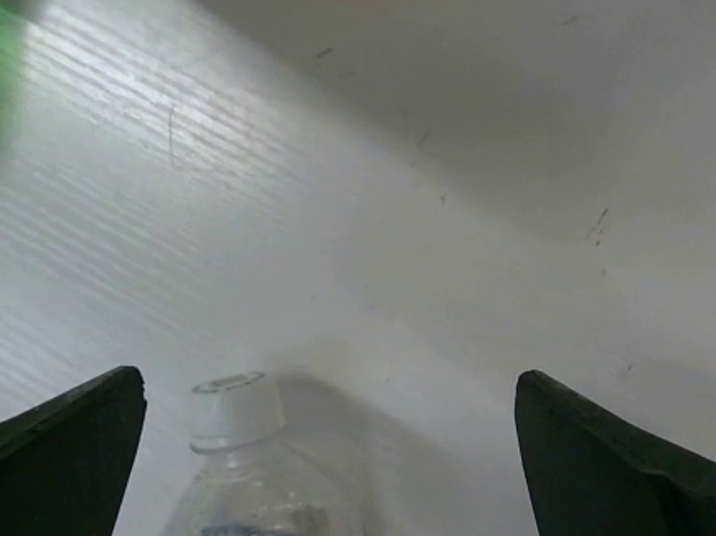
* **depth at the surface at <631, 68>:** 22.9 centimetres.
* **the surface at <512, 187> / the surface at <198, 325> distance:** 12.4 centimetres.
* **the surface at <332, 297> z-depth:** 23.6 centimetres.
* **camera range to the surface at <215, 17>:** 23.0 centimetres.
* **the surface at <631, 68> ↔ the surface at <215, 17> distance:** 14.6 centimetres.
